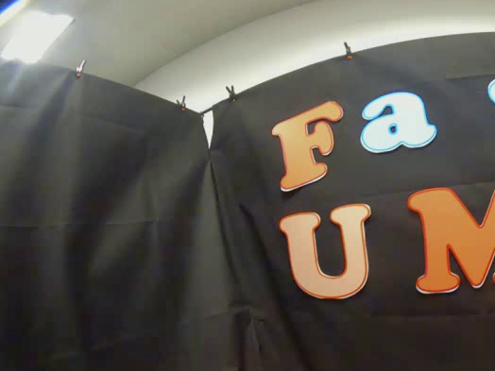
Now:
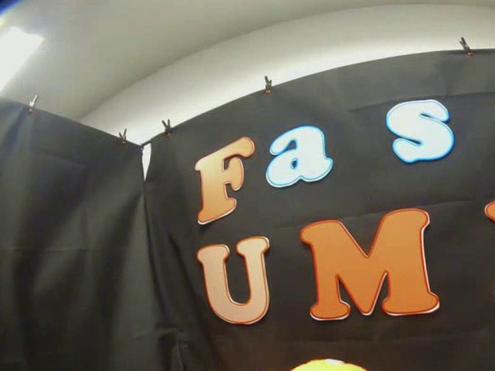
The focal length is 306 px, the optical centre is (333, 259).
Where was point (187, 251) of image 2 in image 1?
[265, 222]
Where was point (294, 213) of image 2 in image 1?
[393, 181]
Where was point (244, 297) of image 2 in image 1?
[337, 270]
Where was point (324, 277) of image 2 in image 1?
[434, 247]
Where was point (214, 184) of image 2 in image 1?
[298, 149]
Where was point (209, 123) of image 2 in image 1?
[284, 87]
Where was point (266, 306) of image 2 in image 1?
[365, 278]
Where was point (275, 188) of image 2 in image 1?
[372, 153]
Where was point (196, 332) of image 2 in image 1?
[271, 309]
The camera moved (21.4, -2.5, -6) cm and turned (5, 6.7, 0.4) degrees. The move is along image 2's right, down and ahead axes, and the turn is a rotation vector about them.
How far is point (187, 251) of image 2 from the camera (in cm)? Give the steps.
Same point in image 1: (265, 222)
Lens distortion: too large to triangulate
Depth ≈ 109.8 cm
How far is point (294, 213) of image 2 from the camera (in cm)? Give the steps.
Same point in image 1: (393, 181)
Lens distortion: too large to triangulate
Depth ≈ 96.4 cm
